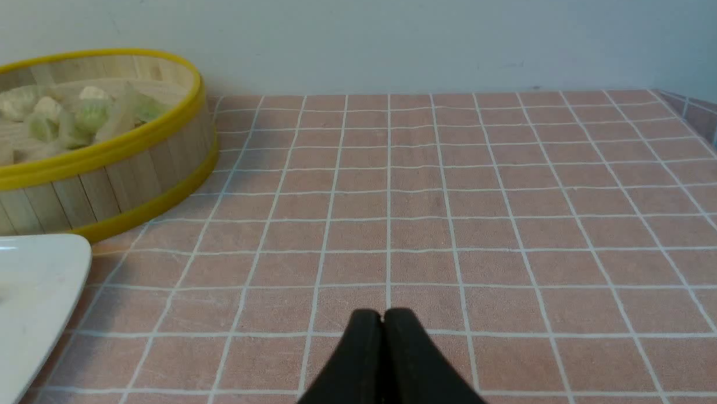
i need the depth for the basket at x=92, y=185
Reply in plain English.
The distance between the lens and the basket at x=92, y=185 is 379 millimeters.
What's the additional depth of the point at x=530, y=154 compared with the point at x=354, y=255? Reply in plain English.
With the point at x=354, y=255 set to zero depth, the point at x=530, y=154 sits at 107 millimeters.
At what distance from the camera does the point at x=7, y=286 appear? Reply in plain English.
Looking through the camera, the point at x=7, y=286 is about 355 millimeters away.
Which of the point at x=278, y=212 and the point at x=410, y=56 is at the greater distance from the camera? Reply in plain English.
Out of the point at x=278, y=212 and the point at x=410, y=56, the one further from the camera is the point at x=410, y=56.
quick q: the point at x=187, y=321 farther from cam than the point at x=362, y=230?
No.
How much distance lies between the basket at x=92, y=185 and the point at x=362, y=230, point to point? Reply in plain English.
The vector from the basket at x=92, y=185 to the point at x=362, y=230 has a length of 195 millimeters.
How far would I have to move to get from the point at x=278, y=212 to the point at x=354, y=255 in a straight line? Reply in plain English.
The point at x=278, y=212 and the point at x=354, y=255 are 86 millimeters apart.
